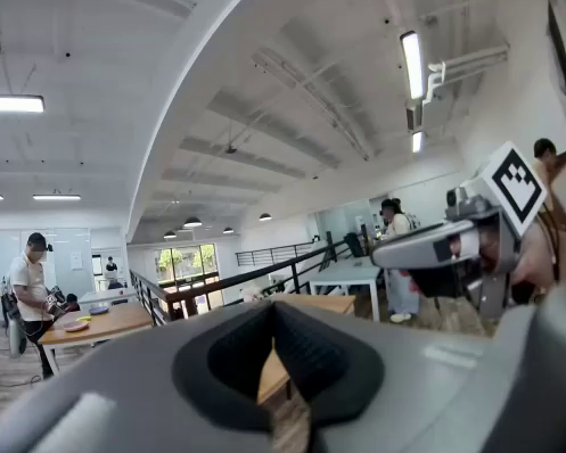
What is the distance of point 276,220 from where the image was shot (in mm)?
7565

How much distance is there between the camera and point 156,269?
20.403ft

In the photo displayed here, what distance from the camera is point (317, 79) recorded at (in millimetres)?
2122

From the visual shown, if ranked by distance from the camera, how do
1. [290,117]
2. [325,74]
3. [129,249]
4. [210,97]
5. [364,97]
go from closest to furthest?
[210,97] → [325,74] → [364,97] → [290,117] → [129,249]

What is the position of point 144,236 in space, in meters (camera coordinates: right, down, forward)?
(-5.966, 0.508, 6.086)

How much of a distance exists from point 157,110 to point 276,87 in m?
2.07

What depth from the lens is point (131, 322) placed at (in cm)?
106.0

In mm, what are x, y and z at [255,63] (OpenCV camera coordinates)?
(-295, -1998, 1565)

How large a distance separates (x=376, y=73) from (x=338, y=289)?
13.025 feet

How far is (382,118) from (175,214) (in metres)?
8.23

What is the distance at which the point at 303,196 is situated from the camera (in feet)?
23.27

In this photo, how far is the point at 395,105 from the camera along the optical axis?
2.87 metres

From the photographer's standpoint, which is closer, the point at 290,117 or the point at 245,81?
the point at 245,81

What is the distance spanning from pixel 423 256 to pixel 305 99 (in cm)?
319.9

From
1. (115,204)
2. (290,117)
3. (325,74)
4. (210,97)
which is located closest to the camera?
(210,97)

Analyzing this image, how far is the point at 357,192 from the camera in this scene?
20.201ft

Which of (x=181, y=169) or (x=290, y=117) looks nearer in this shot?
(x=290, y=117)

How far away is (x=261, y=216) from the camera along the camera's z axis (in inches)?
280.84

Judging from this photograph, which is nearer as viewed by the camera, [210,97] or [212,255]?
[210,97]

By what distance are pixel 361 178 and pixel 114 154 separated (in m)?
7.47

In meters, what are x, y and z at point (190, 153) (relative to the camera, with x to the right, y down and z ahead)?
(-2.299, -1.838, 3.708)

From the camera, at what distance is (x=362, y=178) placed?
596.7 centimetres

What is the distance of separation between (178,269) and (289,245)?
492.5 cm
